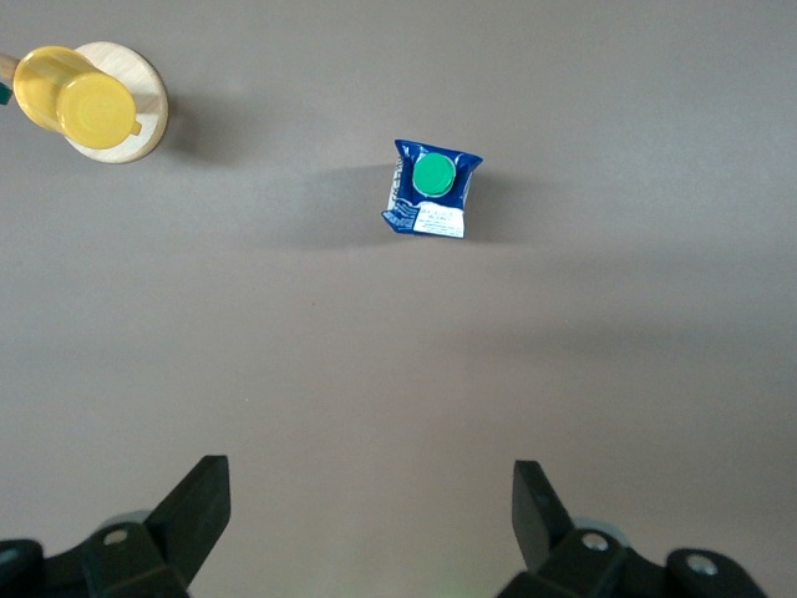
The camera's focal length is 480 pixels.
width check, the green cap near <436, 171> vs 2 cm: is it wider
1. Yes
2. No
1
